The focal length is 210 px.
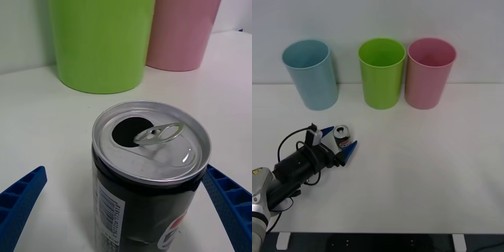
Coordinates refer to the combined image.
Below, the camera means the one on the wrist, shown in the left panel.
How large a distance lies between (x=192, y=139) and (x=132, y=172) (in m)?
0.035

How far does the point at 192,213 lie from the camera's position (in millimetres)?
176

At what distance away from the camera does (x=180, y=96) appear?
1.072 feet

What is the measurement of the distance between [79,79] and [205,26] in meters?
0.243

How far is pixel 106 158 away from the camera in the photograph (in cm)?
8.3

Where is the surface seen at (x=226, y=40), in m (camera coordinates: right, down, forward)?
(0.298, -0.254, 0.596)

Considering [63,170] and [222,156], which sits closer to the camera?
[63,170]

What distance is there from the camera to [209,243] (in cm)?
15.8

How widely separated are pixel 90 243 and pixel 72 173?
2.59 inches

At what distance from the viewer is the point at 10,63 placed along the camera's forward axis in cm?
33.9

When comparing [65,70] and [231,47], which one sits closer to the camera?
[65,70]

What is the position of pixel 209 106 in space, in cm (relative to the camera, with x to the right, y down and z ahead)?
(12.6, -3.0, 31.0)

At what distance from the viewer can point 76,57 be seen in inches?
11.02

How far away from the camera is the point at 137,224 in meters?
0.094

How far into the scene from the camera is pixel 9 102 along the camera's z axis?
280 millimetres

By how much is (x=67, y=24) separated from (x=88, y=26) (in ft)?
0.099

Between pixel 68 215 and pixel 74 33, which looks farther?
pixel 74 33
